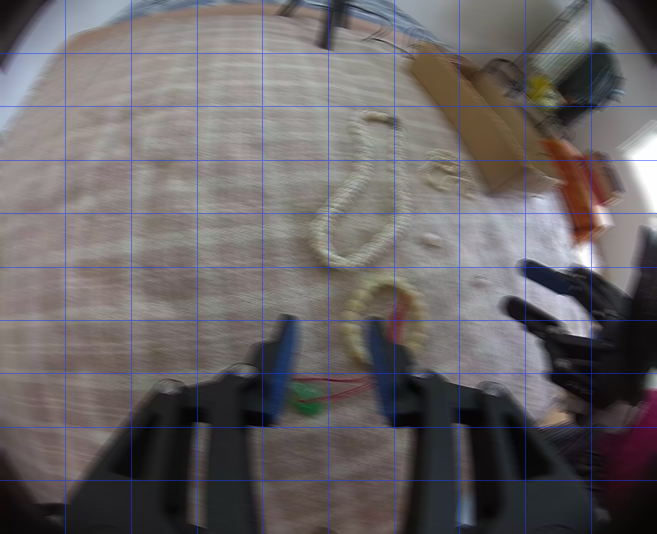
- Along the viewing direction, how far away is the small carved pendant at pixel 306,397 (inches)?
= 5.0
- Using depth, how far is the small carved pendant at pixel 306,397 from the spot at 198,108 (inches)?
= 8.8
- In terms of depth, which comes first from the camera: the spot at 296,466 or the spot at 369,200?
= spot at 296,466
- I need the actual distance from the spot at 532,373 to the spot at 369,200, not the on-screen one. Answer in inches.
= 10.0
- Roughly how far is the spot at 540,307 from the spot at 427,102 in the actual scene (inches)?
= 11.7
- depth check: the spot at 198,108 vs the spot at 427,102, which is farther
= spot at 427,102
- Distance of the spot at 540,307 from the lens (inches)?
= 8.8
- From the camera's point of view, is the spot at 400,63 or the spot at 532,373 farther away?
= spot at 400,63
